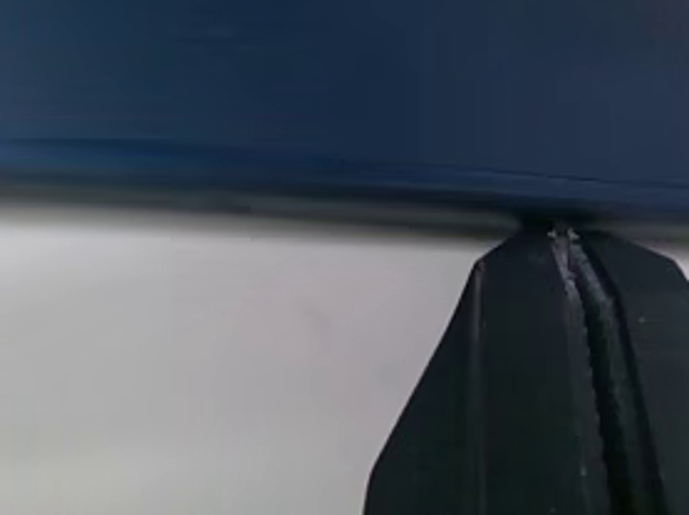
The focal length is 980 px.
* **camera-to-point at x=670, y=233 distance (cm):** 10
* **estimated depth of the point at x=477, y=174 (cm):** 9
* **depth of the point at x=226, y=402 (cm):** 9
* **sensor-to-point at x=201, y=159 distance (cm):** 9
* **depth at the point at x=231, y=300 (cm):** 9
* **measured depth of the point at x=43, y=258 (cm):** 9
